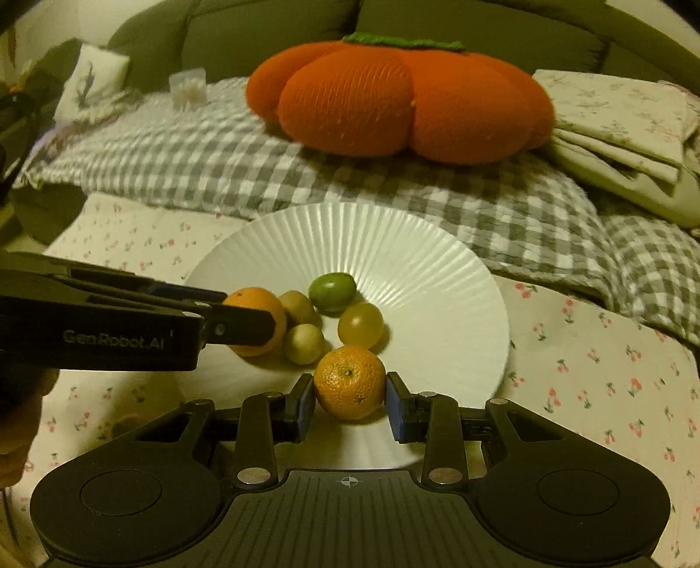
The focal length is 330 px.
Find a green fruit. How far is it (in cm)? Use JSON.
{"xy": [361, 326], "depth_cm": 19.6}
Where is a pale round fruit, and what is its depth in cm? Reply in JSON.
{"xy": [305, 342], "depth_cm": 19.2}
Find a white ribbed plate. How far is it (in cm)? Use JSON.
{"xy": [438, 298], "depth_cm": 21.7}
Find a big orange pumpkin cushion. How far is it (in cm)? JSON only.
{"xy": [339, 97], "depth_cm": 23.0}
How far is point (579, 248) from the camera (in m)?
0.23
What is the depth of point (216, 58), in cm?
67.8
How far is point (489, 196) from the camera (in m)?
0.27
